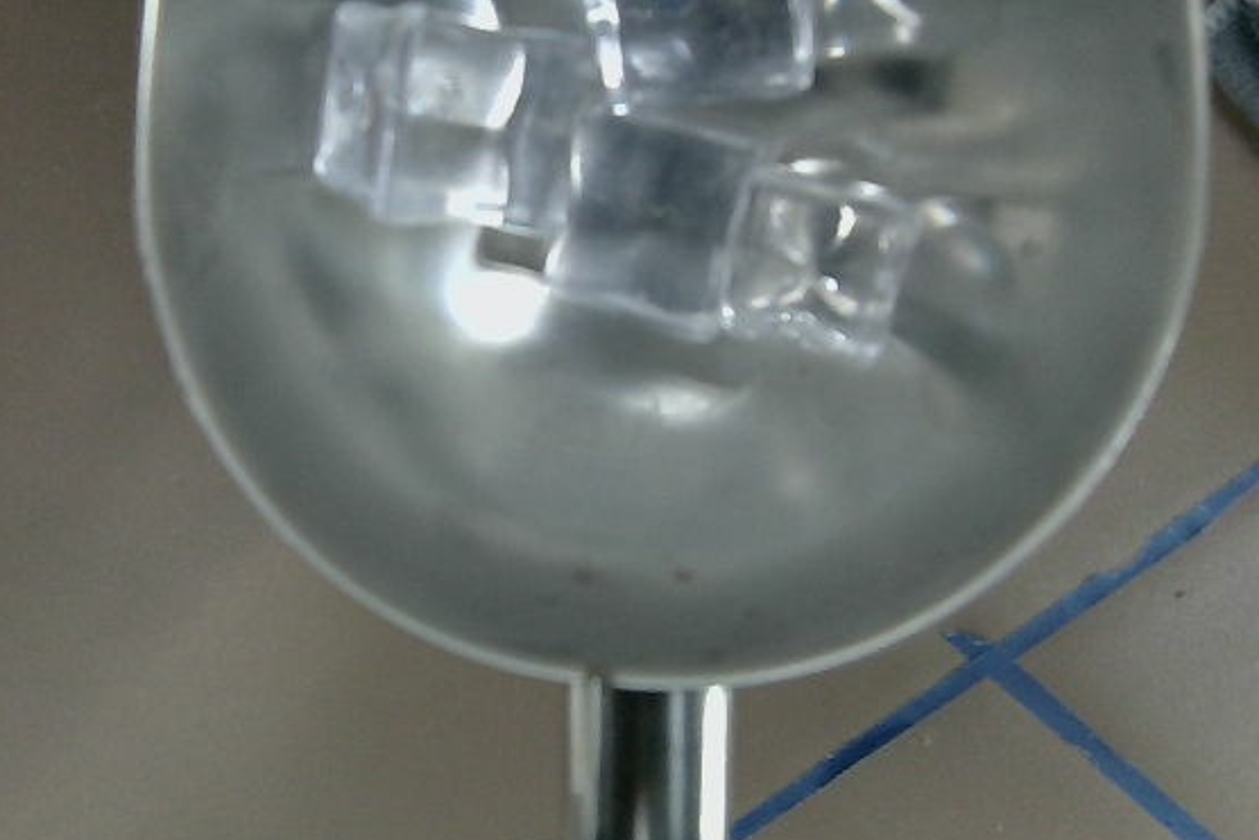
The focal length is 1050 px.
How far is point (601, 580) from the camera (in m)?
0.116
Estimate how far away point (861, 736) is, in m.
0.355
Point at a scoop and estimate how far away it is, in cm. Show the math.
Location: (669, 501)
Opposite edges: (168, 344), (1174, 344)
Size in pixels = 1174 - 168 = 1006 px
Physical size ≈ 13.0 cm
Depth = focal length × physical size / size in pixels = 1050 × 13.0 / 1006 = 13.6 cm
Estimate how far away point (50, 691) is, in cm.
34.4
